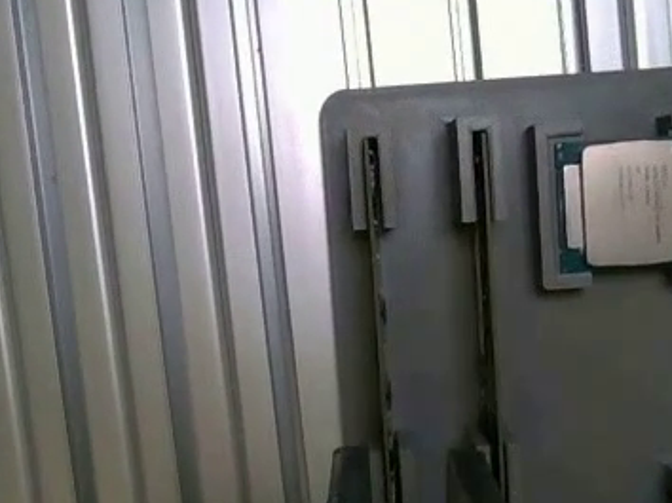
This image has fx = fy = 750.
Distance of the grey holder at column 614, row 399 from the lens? 26.9 cm.
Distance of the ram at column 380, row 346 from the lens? 26.5 cm.
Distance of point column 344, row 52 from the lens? 27.4 cm.
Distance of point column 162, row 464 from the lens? 28.0 cm.
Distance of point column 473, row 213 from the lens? 24.6 cm.
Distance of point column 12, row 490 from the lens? 28.1 cm.
